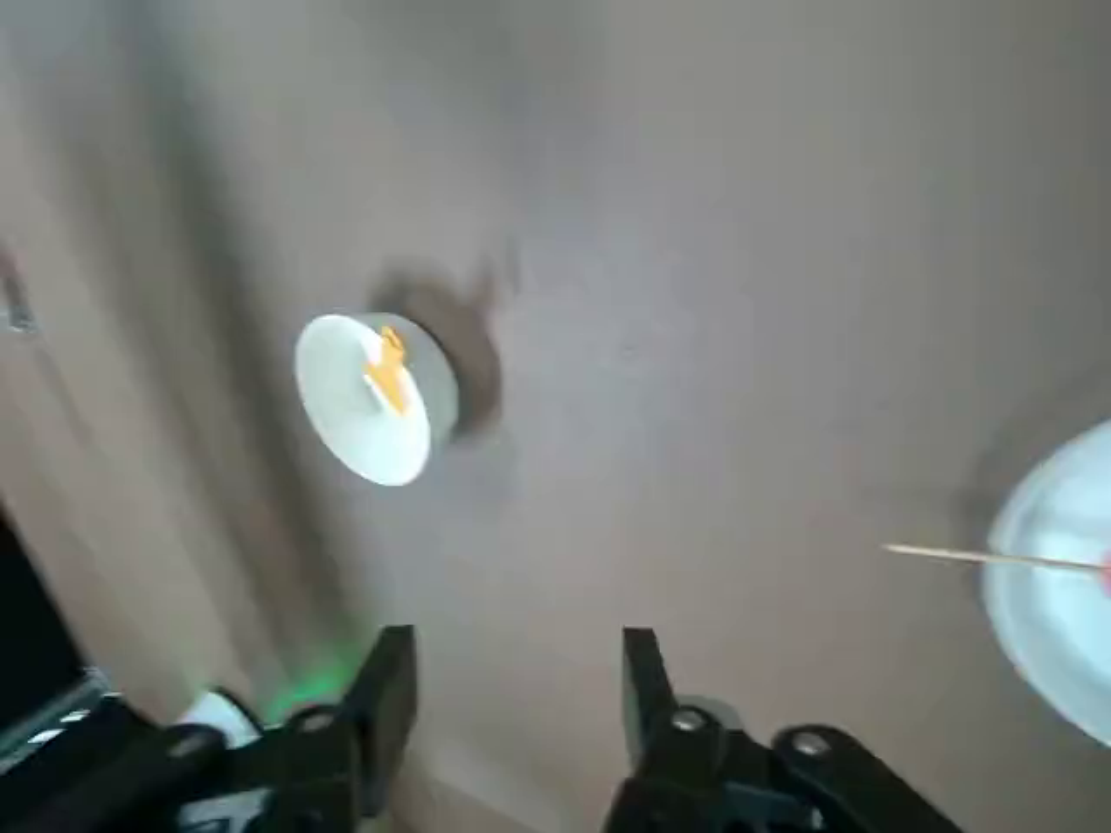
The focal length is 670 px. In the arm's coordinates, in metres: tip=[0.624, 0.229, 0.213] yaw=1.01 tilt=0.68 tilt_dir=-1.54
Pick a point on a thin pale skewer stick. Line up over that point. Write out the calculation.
Thin pale skewer stick: at (893, 547)
Where the gripper would land: (796, 359)
Offset right in the image ≈ 0.060 m
Offset up in the image ≈ -0.085 m
Image right, in the arm's axes = (cos(yaw), sin(yaw)) = (cos(1.01), sin(1.01)) = (0.532, 0.847)
Image up, in the arm's axes = (-sin(yaw), cos(yaw)) = (-0.847, 0.532)
Move = offset right × image right + offset up × image up = 0.060 × (0.532, 0.847) + (-0.085) × (-0.847, 0.532) = (0.104, 0.006) m
New position = tip + move = (0.624, 0.229) + (0.104, 0.006) = (0.728, 0.235) m
Distance to move = √(0.104² + 0.006²) = 0.104 m
Lined up before the move (within 0.02 m)? 0.104 ≥ 0.02, so no
